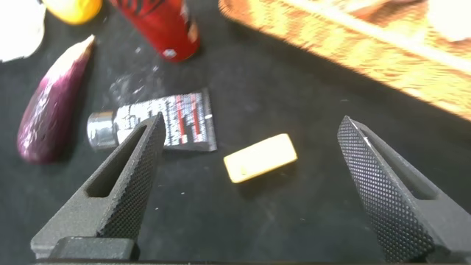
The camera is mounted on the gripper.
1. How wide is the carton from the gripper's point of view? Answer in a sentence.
In reality, the carton is 2.8 cm wide.
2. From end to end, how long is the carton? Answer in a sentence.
Measured end to end, the carton is approximately 6.6 cm.
